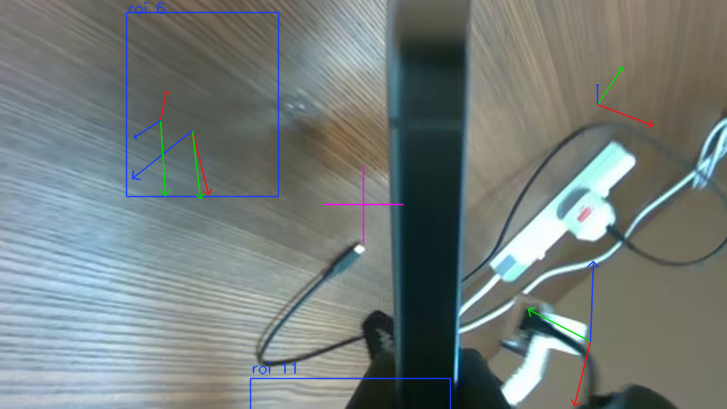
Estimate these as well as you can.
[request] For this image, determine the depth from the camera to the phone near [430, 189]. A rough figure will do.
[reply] 6 cm
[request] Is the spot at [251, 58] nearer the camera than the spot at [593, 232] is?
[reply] Yes
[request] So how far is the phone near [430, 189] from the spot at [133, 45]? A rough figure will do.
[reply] 20 cm
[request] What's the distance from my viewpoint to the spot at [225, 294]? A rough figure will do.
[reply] 39 cm
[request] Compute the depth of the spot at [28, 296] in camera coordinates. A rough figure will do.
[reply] 30 cm
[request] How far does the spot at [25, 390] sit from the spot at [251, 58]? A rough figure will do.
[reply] 26 cm
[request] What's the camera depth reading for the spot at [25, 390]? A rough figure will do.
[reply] 35 cm
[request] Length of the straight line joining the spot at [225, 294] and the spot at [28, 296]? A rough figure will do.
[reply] 12 cm
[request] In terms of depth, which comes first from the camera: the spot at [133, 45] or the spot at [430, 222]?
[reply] The spot at [430, 222]
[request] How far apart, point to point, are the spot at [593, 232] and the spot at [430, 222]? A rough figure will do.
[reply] 57 cm
